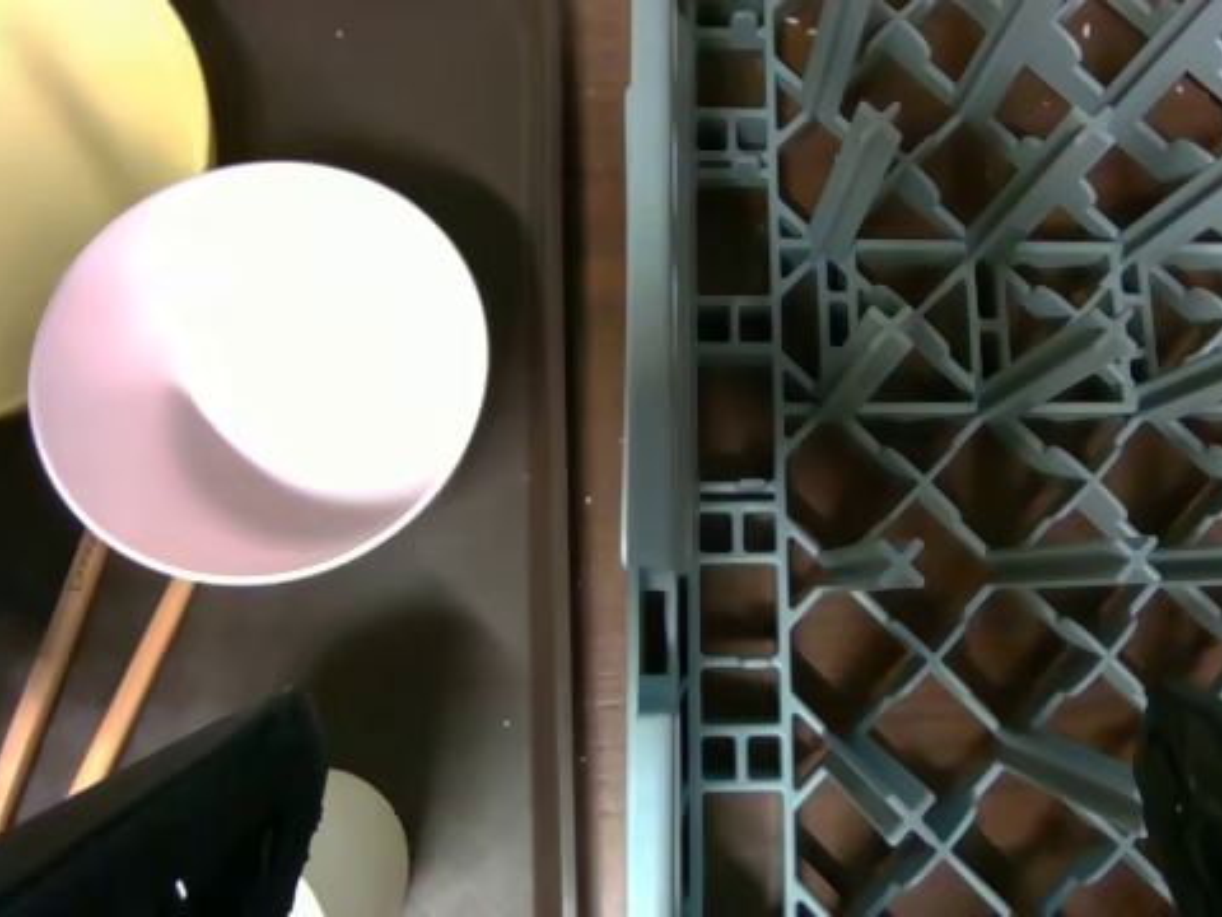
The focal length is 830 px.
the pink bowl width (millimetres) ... 116
